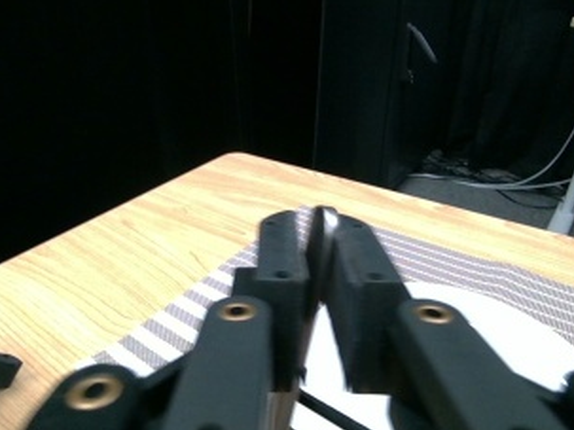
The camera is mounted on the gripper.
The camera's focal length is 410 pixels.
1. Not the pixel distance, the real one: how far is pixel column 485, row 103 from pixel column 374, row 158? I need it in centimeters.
69.2cm
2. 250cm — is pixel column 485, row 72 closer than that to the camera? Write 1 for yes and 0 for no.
1
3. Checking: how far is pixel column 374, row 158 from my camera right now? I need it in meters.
1.571m
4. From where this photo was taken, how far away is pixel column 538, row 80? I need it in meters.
1.694m
